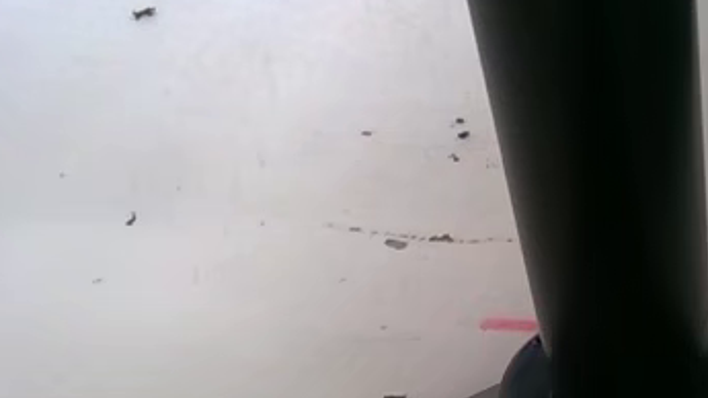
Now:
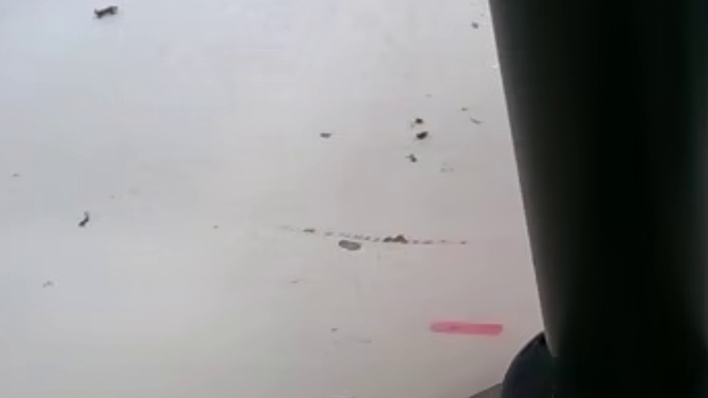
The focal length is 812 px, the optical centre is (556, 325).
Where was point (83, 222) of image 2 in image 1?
[130, 221]
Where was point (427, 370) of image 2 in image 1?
[479, 367]
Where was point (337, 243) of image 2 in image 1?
[383, 241]
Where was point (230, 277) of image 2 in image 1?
[278, 275]
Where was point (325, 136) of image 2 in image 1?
[366, 134]
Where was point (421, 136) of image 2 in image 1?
[463, 135]
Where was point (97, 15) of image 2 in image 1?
[134, 16]
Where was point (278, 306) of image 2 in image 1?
[326, 304]
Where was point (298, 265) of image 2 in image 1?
[345, 263]
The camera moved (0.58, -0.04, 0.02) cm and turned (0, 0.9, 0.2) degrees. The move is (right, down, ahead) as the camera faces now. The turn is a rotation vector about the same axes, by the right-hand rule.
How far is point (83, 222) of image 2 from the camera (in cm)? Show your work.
Same point in image 1: (130, 221)
Lens distortion: too large to triangulate
Depth by eye ≈ 15.8 cm
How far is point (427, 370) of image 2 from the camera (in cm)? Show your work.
Same point in image 1: (479, 367)
Lens distortion: small
Without the rotation = (479, 367) rotated by (0, -0.9, -0.2) degrees = (466, 367)
Parallax in x = 466 - 427 = 39 px
Pixels from centre = 466 - 556 = -90 px
Depth = (focal length * move right - pixels from centre * move ahead) / parallax = (812 * 0.58 - (-90) * 0.02) / 39 = (470.96 - (-1.8)) / 39 = 472.76 / 39 = 12.1 cm
